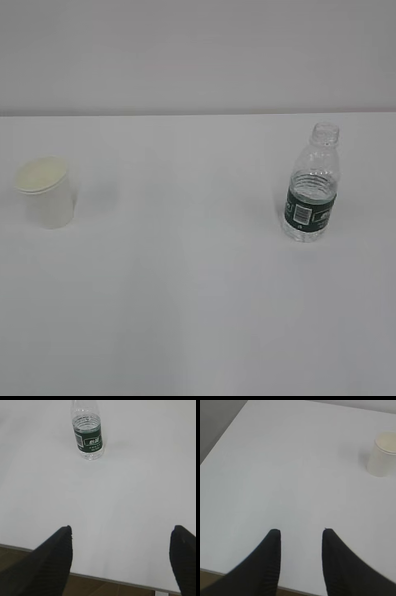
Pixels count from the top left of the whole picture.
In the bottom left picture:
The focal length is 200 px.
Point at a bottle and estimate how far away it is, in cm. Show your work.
Position in the image: (87, 430)
Edges: (73, 430), (101, 428)
Span in pixels = sqrt((101 - 73)**2 + (430 - 428)**2) = 28 px
Actual span ~ 5.8 cm
Distance = focal length * actual span / span in pixels = 200 * 5.8 / 28 = 41.4 cm
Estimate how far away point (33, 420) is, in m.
0.56
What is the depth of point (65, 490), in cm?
41.9
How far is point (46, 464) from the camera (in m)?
0.46
